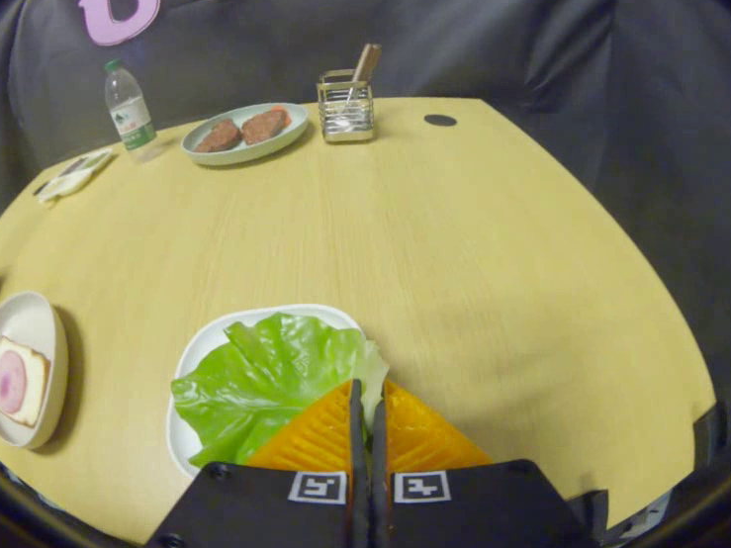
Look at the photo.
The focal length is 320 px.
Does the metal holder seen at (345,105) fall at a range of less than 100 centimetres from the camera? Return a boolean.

True

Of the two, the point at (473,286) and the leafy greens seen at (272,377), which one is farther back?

Probably the point at (473,286).

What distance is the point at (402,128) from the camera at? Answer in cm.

That's 49.7 centimetres.

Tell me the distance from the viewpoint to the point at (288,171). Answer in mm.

That's 408 millimetres.

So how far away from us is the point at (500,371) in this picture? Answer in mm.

I'd estimate 214 millimetres.

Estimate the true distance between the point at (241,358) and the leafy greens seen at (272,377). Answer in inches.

It comes to 1.0 inches.

